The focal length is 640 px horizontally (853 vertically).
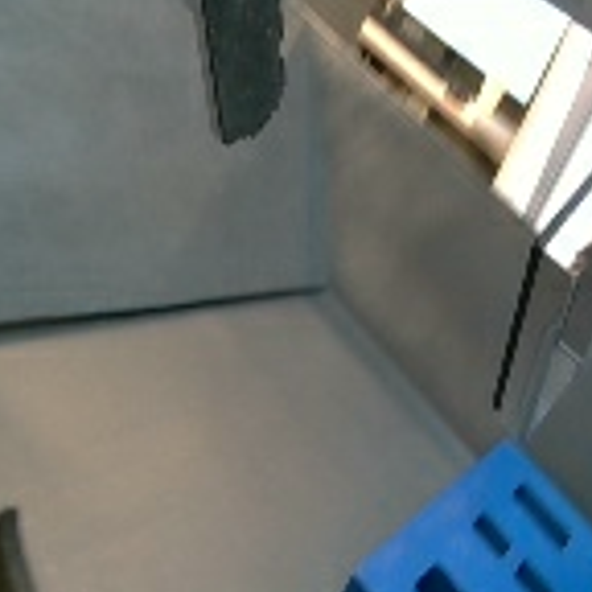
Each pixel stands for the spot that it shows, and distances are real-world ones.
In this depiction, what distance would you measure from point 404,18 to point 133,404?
1.979m

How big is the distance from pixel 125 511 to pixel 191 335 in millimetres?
151

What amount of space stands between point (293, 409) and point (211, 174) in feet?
0.520

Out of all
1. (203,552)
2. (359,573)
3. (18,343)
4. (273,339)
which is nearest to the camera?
(359,573)

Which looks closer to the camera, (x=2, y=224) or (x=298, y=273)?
(x=2, y=224)

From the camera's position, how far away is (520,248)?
1.793ft

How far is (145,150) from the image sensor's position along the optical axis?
0.472 metres

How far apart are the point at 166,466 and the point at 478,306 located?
310 millimetres

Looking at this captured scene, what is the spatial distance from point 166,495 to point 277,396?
0.131 m

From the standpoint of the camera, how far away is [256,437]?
0.424m

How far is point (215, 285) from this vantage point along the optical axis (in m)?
0.508

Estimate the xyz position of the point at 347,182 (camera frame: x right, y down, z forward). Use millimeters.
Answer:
(51, -82, 630)

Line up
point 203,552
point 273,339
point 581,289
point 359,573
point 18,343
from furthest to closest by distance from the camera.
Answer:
point 273,339
point 18,343
point 203,552
point 359,573
point 581,289

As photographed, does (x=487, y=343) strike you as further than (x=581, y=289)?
Yes

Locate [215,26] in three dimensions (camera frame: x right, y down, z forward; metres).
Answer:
(-0.018, -0.046, 0.152)

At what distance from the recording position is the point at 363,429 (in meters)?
0.495

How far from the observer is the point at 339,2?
1325 millimetres

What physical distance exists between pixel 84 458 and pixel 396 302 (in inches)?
12.96

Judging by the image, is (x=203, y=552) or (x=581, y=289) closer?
(x=581, y=289)

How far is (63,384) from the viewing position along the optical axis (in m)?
0.373

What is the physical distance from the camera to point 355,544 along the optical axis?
15.71 inches

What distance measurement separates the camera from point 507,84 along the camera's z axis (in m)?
1.807

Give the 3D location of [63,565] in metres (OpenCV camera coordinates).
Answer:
(-0.106, 0.092, 0.294)
